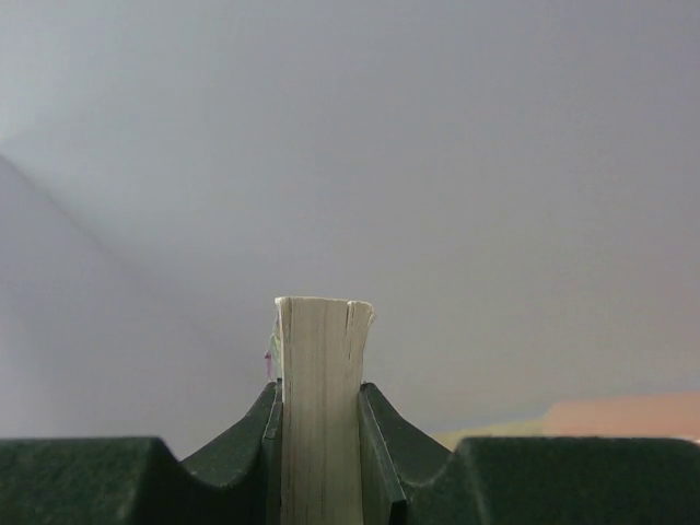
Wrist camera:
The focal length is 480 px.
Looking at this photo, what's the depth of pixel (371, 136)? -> about 0.539 m
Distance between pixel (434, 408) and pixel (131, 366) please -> about 0.555 m
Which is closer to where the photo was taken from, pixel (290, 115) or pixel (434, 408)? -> pixel (290, 115)
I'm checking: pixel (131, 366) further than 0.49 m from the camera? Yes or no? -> yes
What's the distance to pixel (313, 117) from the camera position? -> about 0.551 m
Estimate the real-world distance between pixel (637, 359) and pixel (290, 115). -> about 0.523 m
